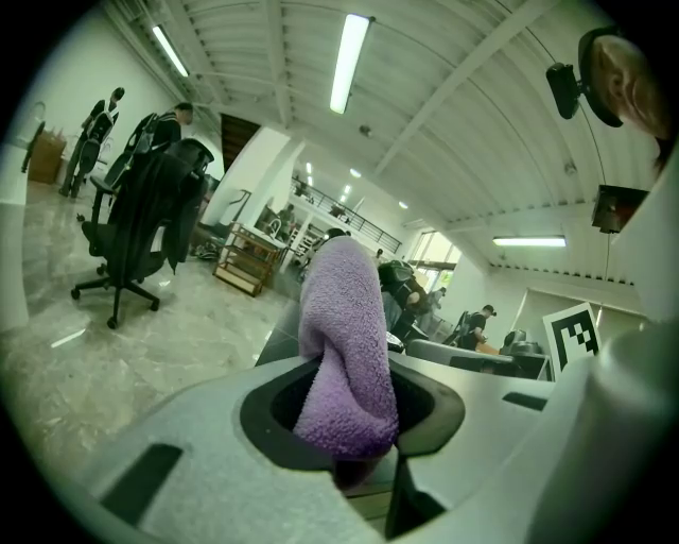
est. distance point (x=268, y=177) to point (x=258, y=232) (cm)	93.3
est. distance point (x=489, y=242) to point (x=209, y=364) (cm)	453.1
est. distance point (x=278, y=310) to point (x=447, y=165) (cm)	311.0
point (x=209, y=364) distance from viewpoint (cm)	75.1
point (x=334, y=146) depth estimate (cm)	241.4
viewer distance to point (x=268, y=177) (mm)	2291
